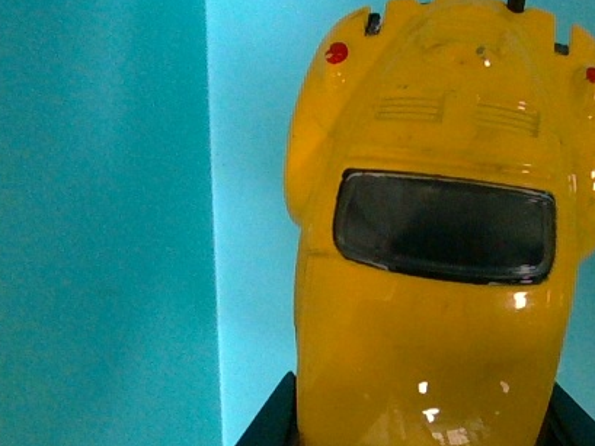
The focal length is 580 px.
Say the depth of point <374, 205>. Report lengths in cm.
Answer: 7.0
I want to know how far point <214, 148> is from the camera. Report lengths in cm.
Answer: 19.9
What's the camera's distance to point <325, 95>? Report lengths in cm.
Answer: 8.0
